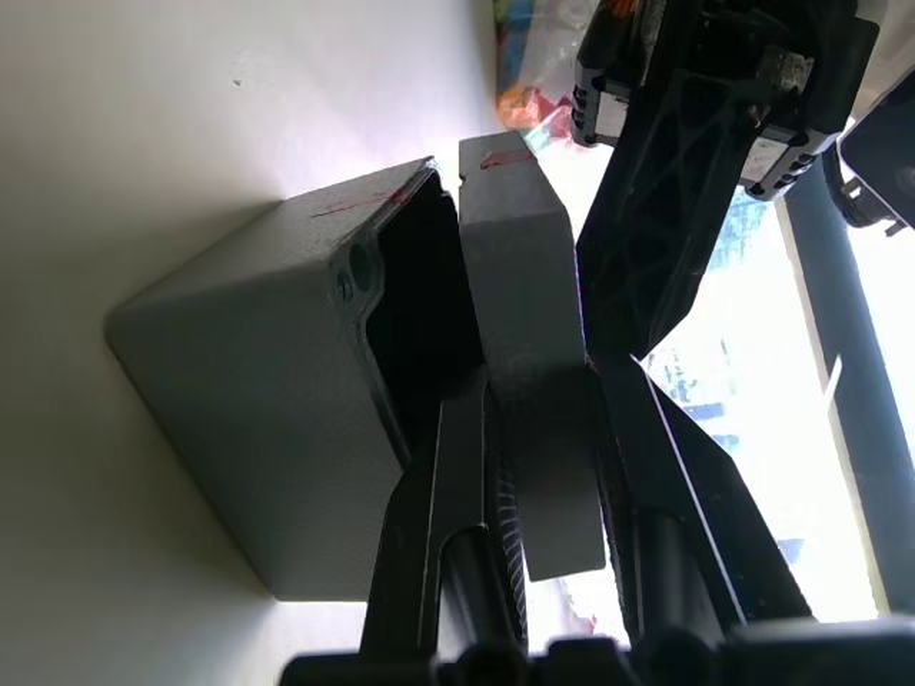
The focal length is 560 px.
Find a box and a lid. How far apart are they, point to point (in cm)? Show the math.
Box: pixel (256, 399), depth ~ 8.8 cm
Lid: pixel (515, 256), depth ~ 7.7 cm
Offset in the image plane ~ 4.5 cm
Depth offset = 8.8 - 7.7 = 1.1 cm
Straight-line distance = sqrt(offset in the image plane**2 + depth offset**2) = sqrt(4.5**2 + 1.1**2) = 4.6 cm
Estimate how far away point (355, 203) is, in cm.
10.8
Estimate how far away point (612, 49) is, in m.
0.124
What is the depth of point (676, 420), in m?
0.072
